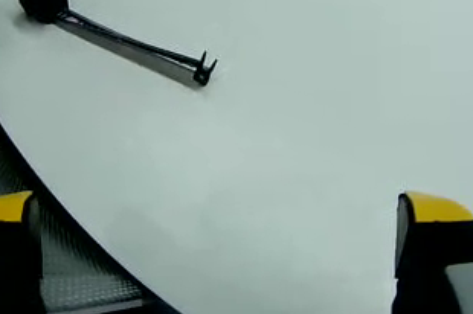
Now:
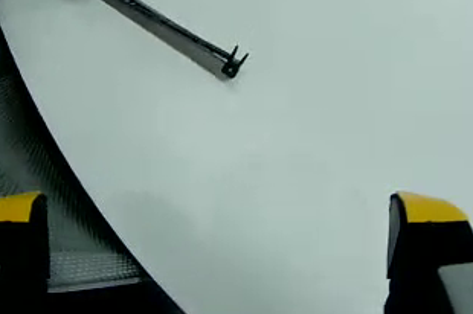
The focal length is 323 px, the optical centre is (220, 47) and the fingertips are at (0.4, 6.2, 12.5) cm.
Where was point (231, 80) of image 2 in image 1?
[204, 87]
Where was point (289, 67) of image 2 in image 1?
[259, 69]
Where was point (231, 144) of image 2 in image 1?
[212, 149]
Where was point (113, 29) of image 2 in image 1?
[79, 56]
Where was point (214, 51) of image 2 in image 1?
[182, 61]
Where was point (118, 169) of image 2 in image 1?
[102, 190]
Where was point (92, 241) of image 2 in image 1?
[87, 267]
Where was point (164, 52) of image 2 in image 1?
[132, 71]
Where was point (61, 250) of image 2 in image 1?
[55, 274]
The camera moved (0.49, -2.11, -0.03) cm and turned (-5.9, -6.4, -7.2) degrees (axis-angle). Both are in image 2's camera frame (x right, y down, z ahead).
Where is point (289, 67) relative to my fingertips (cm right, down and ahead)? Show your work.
Same point in image 1: (259, 69)
Lens distortion: small
Without the rotation = (259, 69) rotated by (5.9, 6.4, 7.2) degrees = (295, 43)
Parallax in y = 43 − 67 = -24 px
Pixels from centre = 43 − 47 = -4 px
Depth = (focal length × move down − pixels from centre × move ahead) ÷ parallax = (323 × (-2.11) − (-4) × (-0.03)) ÷ (-24) = (-681.53 − 0.12) ÷ (-24) = -681.65 ÷ (-24) = 28.4 cm
Right of the camera = (x − centre x) × depth ÷ focal length = (289 − 220) × 28.4 ÷ 323 = 6.1 cm
Down from the camera = (y − centre y) × depth ÷ focal length = (67 − 47) × 28.4 ÷ 323 = 1.8 cm
From the fingertips = (right, down, depth) − fingertips = (6.1, 1.8, 28.4) − (0.4, 6.2, 12.5) = (5.7, -4.4, 15.9) cm
Would the fingertips close on that exact spot? no
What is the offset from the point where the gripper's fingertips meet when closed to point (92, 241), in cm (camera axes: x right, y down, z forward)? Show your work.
Same point in image 1: (87, 267)
Lens distortion: noticeable, but triangulation still works here
Without the rotation = (87, 267) rotated by (5.9, 6.4, 7.2) degrees = (112, 200)
Parallax in y = 200 − 241 = -41 px
Pixels from centre = 200 − 47 = 153 px
Depth = (focal length × move down − pixels from centre × move ahead) ÷ parallax = (323 × (-2.11) − 153 × (-0.03)) ÷ (-41) = (-681.53 − (-4.59)) ÷ (-41) = -676.94 ÷ (-41) = 16.5 cm
Right of the camera ≈ -8.1 cm
Down from the camera ≈ 12.2 cm
From the fingertips = (right, down, depth) − fingertips = (-8.1, 12.2, 16.5) − (0.4, 6.2, 12.5) = (-8.5, 6.0, 4.0) cm
Would the fingertips close on that exact spot? no
